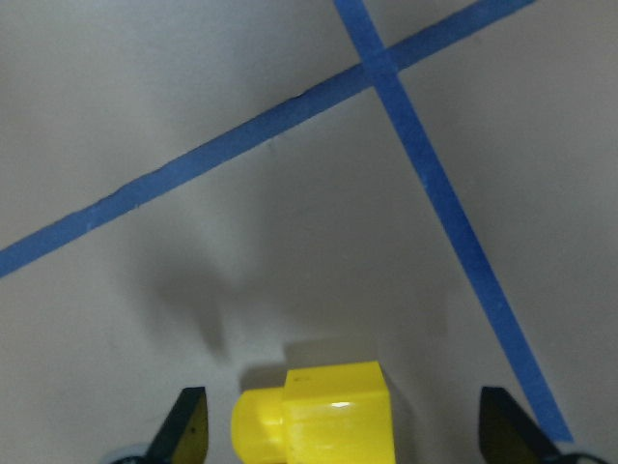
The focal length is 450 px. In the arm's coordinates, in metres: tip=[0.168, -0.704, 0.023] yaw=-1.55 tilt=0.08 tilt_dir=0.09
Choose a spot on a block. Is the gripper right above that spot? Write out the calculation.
Block: at (315, 416)
Going straight down, the gripper lands at: (346, 394)
Error right in the image ≈ -0.012 m
Error up in the image ≈ -0.006 m
Image right, in the arm's axes = (cos(yaw), sin(yaw)) = (cos(-1.55), sin(-1.55)) = (0.021, -1.000)
Image up, in the arm's axes = (-sin(yaw), cos(yaw)) = (1.000, 0.021)
Move = error right · image right + error up · image up = -0.012 · (0.021, -1.000) + (-0.006) · (1.000, 0.021) = (-0.006, 0.012) m
Target = tip + move = (0.168, -0.704) + (-0.006, 0.012) = (0.162, -0.692) m
Distance to move = √((-0.006)² + 0.012²) = 0.013 m
Lined up (within 0.02 m)? 0.013 < 0.02, so yes
